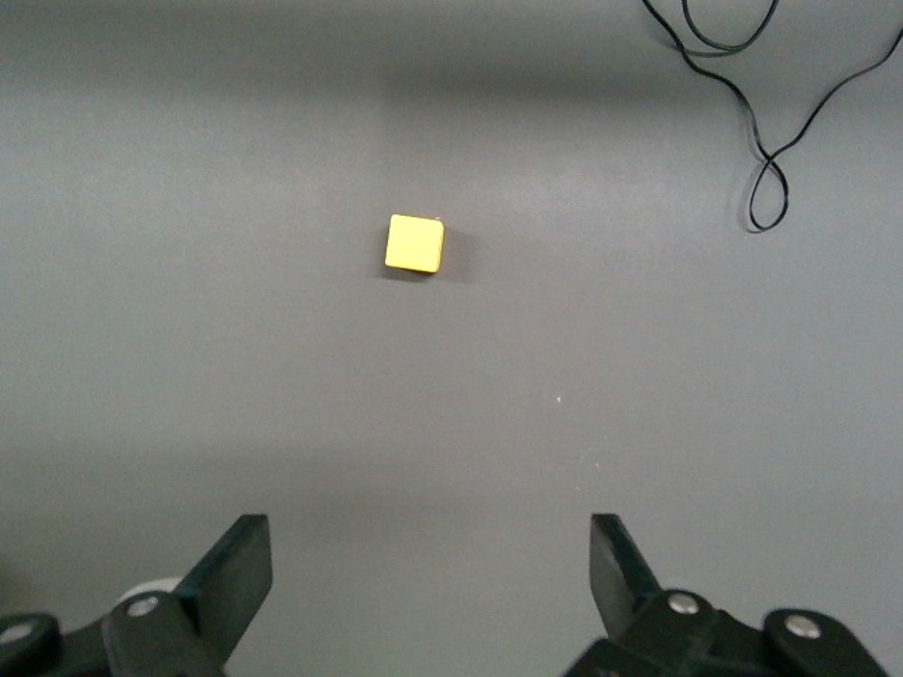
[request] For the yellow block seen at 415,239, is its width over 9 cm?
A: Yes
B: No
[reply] B: No
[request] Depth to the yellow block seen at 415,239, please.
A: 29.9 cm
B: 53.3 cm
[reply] B: 53.3 cm
